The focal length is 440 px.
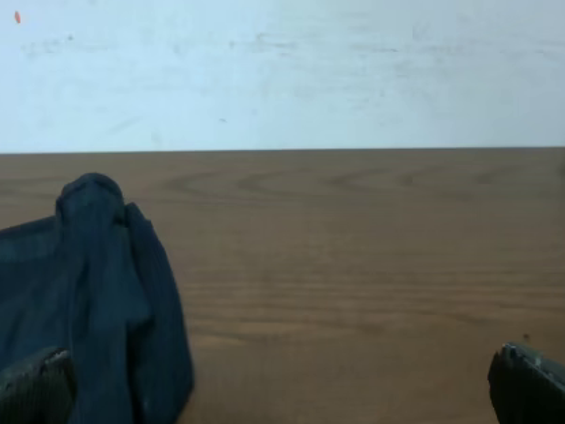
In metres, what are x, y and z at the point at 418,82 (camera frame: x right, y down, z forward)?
(0.188, -0.179, 0.609)

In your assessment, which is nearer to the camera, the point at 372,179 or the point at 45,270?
the point at 45,270

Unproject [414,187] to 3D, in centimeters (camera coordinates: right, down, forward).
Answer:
(16.4, -3.0, 54.8)

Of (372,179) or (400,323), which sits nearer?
(400,323)

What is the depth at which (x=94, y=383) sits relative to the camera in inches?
9.03

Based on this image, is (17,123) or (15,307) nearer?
(15,307)

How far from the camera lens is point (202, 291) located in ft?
1.201

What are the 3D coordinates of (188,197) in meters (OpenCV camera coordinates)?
(-0.105, -0.017, 0.498)

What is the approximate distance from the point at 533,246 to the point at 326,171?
0.253m

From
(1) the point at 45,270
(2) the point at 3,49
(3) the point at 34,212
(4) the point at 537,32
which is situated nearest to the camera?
(1) the point at 45,270

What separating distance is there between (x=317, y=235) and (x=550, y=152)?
1.508 feet

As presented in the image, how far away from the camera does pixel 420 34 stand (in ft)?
1.893

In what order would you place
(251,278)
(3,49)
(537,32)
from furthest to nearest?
(537,32) > (3,49) > (251,278)

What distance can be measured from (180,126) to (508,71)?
1.524ft

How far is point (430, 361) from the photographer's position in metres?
0.315

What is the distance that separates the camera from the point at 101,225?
0.330 meters

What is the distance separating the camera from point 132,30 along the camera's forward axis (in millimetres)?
527

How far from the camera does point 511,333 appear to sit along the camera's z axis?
1.125 ft

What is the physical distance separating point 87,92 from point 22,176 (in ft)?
0.425

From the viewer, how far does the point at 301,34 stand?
0.556 metres

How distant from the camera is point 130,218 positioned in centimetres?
38.5

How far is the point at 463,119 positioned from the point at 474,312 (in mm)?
375

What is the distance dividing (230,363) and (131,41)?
0.411m
